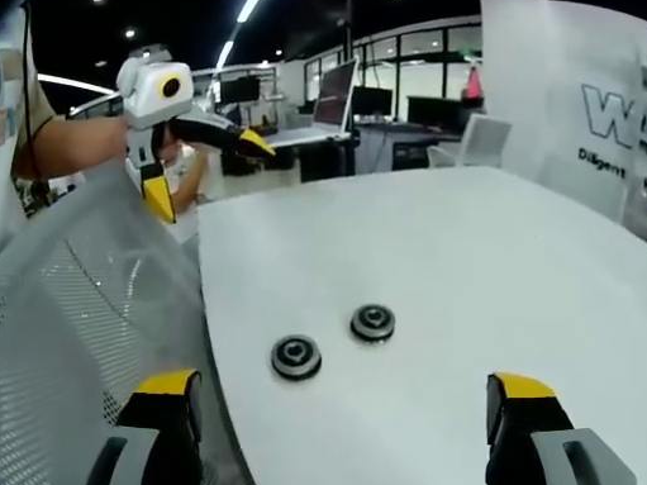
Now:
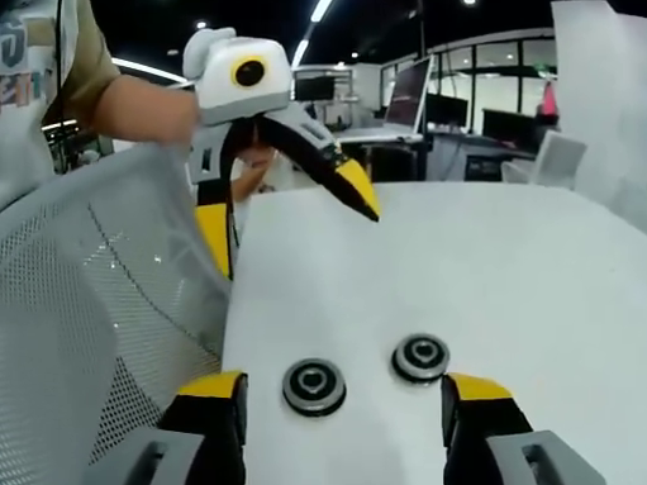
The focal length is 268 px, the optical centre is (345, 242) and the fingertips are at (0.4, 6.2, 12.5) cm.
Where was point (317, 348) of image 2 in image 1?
[289, 325]
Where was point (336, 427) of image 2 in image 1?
[318, 387]
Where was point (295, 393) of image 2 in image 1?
[282, 362]
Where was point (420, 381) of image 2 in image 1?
[376, 340]
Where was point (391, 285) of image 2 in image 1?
[338, 268]
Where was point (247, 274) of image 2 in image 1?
[212, 274]
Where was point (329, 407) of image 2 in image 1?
[311, 371]
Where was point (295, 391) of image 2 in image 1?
[282, 361]
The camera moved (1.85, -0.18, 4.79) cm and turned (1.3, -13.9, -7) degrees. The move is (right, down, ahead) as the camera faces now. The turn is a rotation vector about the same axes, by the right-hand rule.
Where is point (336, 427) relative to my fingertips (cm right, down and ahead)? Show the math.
Match in image 1: (318, 387)
Lens distortion: too large to triangulate
Estimated depth ≈ 14.8 cm
Right of the camera ≈ -0.6 cm
Down from the camera ≈ 12.3 cm
Offset = (right, down, depth) - fingertips = (-0.6, 12.3, 14.8) - (0.4, 6.2, 12.5) = (-1.0, 6.1, 2.3) cm
Between the fingers? no
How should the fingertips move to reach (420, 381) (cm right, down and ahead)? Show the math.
Match in image 1: (376, 340)
Lens distortion: too large to triangulate
Estimated depth ≈ 17.4 cm
Right of the camera ≈ 5.6 cm
Down from the camera ≈ 10.3 cm
Offset = (right, down, depth) - fingertips = (5.6, 10.3, 17.4) - (0.4, 6.2, 12.5) = (5.2, 4.1, 4.9) cm
Between the fingers? no
